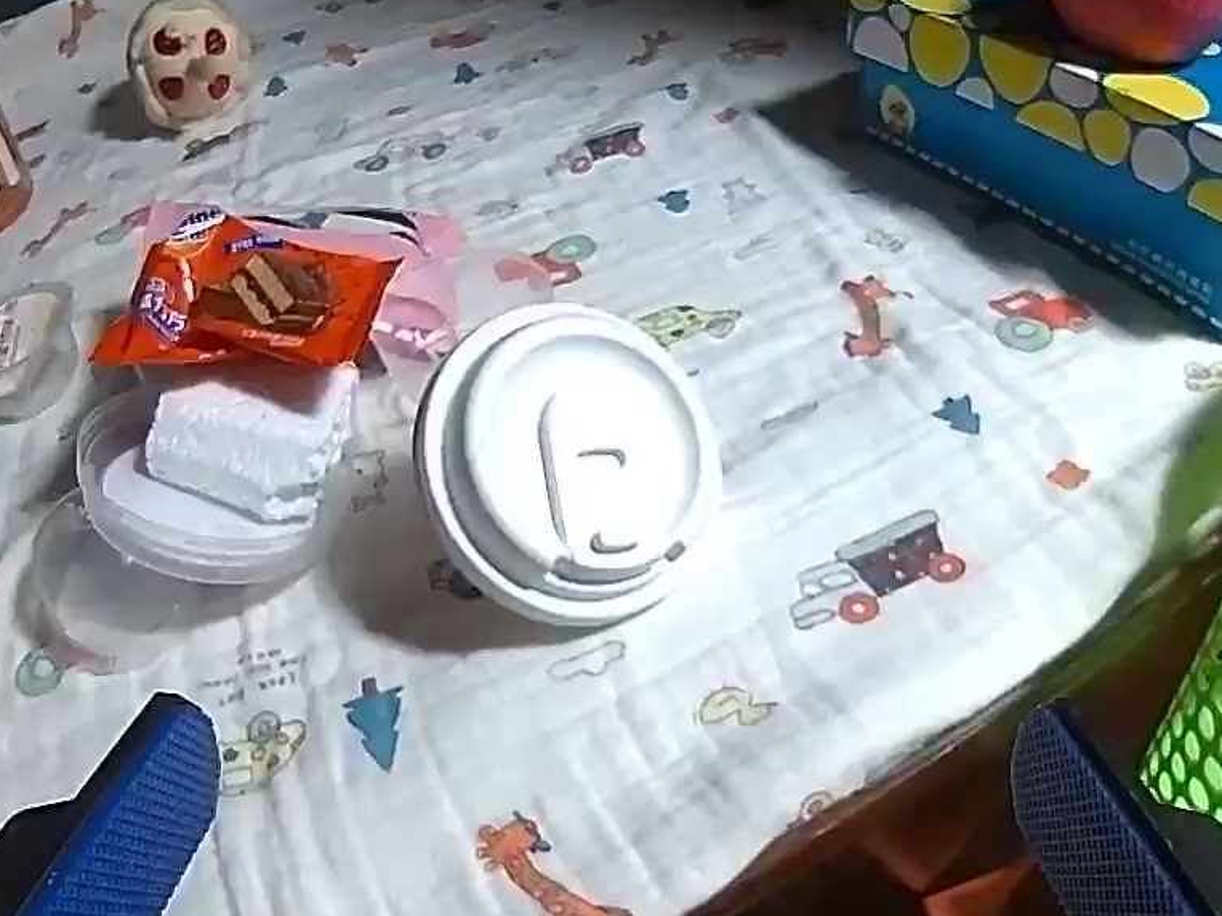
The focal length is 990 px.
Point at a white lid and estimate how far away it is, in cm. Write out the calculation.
Pixel: (569, 460)
Opposite edges: (426, 379), (694, 542)
Apparent span = √((694 - 426)² + (542 - 379)²) = 314 px
Physical span ≈ 8.7 cm
Depth = focal length · physical span / apparent span = 990 · 8.7 / 314 = 27.4 cm
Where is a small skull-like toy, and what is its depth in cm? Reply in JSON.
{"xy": [192, 60], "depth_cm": 52.5}
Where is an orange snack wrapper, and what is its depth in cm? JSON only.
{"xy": [249, 308], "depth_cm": 30.9}
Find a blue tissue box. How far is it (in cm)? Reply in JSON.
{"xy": [1121, 132], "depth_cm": 32.8}
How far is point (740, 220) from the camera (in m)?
0.43
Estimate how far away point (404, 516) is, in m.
0.33
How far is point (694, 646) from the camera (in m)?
0.27
